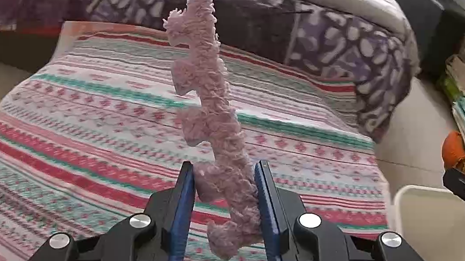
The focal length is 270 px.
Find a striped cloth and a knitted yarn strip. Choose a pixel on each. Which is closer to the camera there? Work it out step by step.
Striped cloth: pixel (77, 147), depth ≈ 31.2 cm
Knitted yarn strip: pixel (215, 116), depth ≈ 12.6 cm
Depths: 12.6 < 31.2
Closer: knitted yarn strip
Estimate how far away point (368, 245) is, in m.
0.07
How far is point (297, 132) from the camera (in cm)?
36.8
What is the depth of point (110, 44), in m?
0.48
